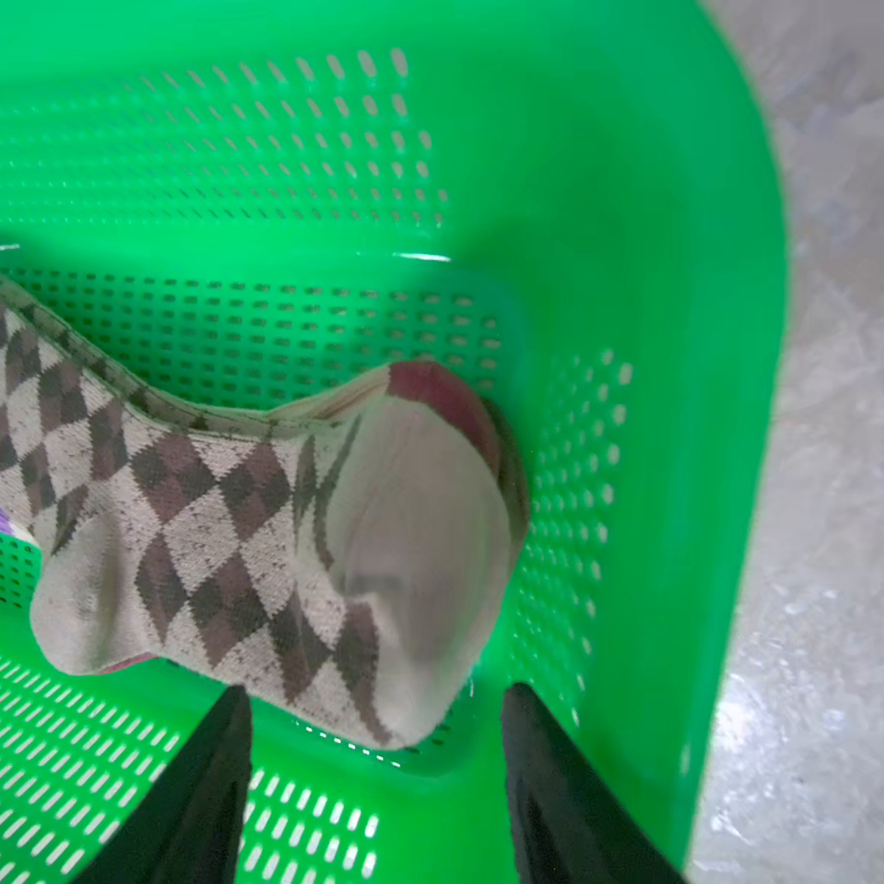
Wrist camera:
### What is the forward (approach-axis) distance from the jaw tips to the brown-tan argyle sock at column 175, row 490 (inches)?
Estimated 3.3 inches.

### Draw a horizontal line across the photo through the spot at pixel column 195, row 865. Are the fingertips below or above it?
The fingertips appear above the spot at pixel column 195, row 865 in the photo.

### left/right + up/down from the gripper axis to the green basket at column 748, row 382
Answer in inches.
The gripper should go 2.1 inches right and 2.4 inches up.

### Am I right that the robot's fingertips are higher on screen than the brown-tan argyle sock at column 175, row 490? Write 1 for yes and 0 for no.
0.

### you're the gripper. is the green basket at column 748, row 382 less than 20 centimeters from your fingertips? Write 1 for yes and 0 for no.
1

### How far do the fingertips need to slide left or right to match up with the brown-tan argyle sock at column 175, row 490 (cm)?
From here, 7.0 centimeters left.

